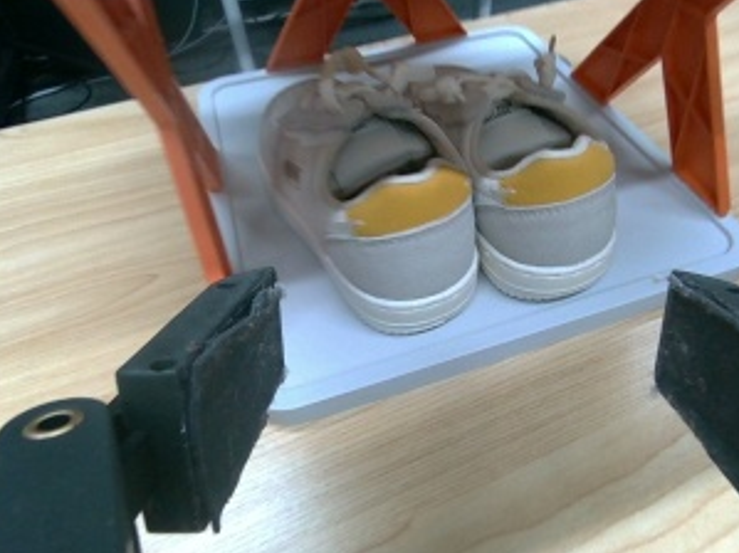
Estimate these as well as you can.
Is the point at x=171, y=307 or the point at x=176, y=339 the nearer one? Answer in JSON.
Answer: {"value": "point at x=176, y=339"}
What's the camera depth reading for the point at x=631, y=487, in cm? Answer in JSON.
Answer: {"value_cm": 18.3}
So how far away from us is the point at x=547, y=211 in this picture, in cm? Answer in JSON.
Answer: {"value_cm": 19.7}
